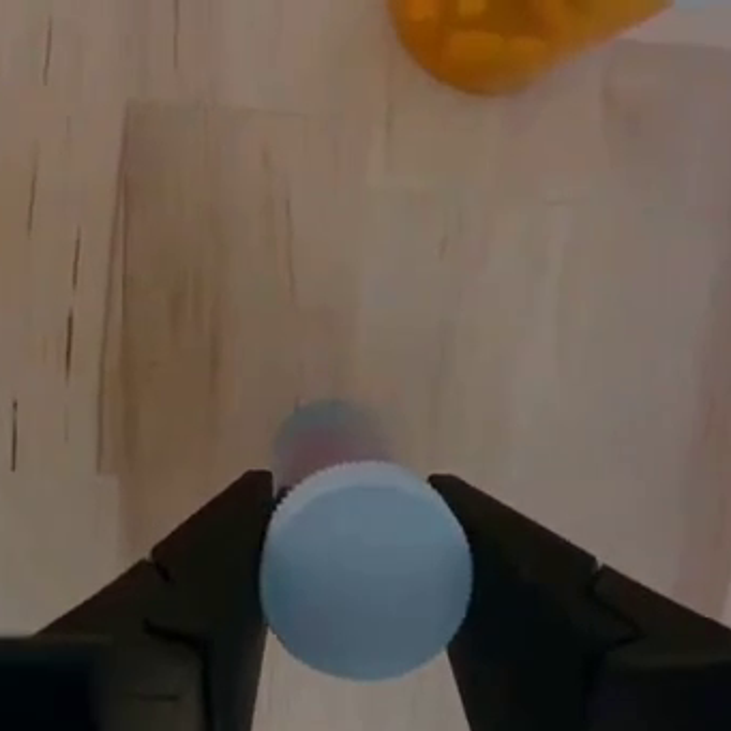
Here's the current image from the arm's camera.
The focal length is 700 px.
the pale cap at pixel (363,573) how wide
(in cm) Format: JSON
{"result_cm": 2.5}
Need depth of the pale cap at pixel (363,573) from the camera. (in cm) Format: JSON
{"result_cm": 8.1}
